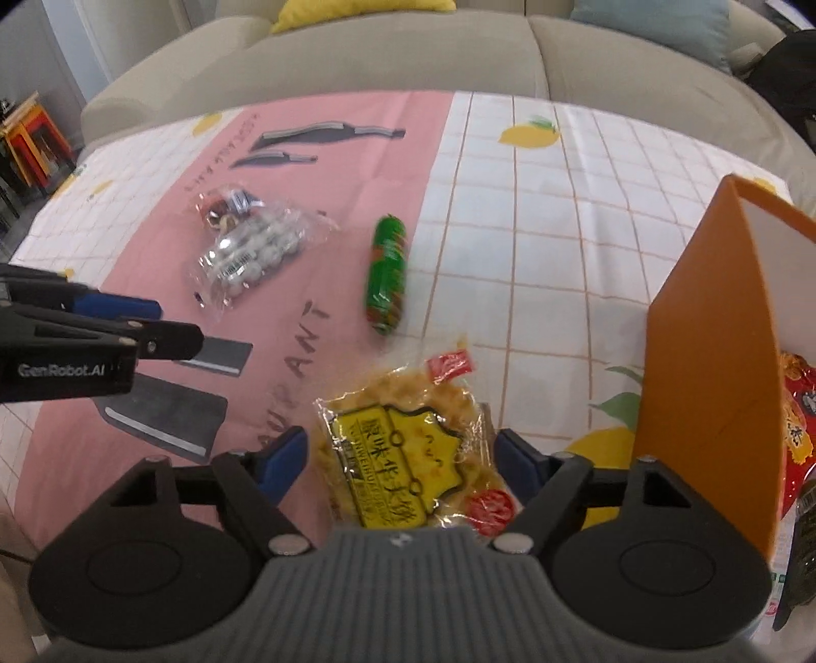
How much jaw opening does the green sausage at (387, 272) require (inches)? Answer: About 0.9 inches.
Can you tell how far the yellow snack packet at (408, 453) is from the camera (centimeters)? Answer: About 14.1 centimeters.
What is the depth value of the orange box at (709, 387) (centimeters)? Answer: About 11.1 centimeters.
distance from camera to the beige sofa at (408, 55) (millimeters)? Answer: About 469 millimeters.
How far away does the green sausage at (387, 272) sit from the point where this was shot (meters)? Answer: About 0.221 meters.
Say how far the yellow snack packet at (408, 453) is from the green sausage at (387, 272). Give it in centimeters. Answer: About 11.6 centimeters.
